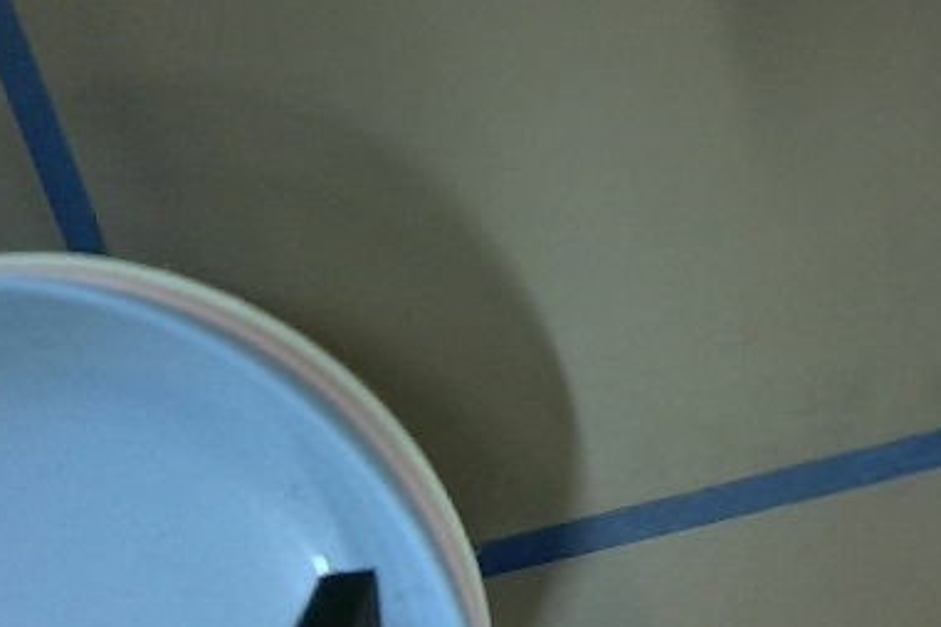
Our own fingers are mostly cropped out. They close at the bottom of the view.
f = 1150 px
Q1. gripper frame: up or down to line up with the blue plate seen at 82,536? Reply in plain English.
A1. To aim directly at the blue plate seen at 82,536, the end effector must shift, in its own frame, down.

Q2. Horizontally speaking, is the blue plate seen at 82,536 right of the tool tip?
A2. Nope

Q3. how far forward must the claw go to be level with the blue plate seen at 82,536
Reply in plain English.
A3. The fingertips would draw even with the blue plate seen at 82,536 after a forward move of 0.127 metres.

